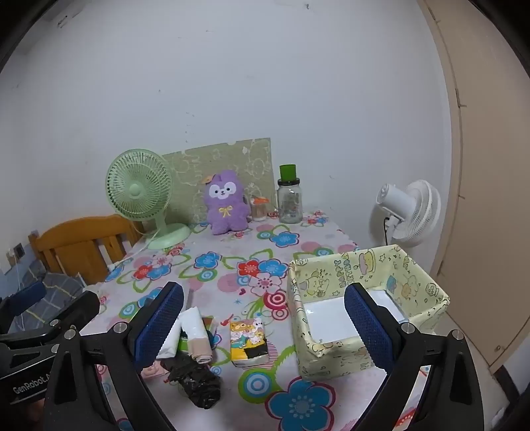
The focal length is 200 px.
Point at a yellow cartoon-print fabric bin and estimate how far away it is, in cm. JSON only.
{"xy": [387, 268], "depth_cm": 30.4}
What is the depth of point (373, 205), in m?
0.830
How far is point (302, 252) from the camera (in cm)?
50.1
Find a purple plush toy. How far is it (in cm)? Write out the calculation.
Pixel: (229, 211)
Endpoints: (205, 204), (243, 198)
Apparent span = √((243 - 205)² + (204 - 198)²) = 38 px
Physical span ≈ 12.6 cm
Distance = focal length × physical span / apparent span = 200 × 12.6 / 38 = 66.3 cm
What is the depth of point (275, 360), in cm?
24.3
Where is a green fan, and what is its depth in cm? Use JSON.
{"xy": [138, 183], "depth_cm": 47.1}
